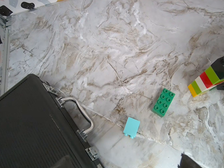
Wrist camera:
Straight-line range from the fingertips to the loose green brick at pixel (163, 102): 21.2cm.
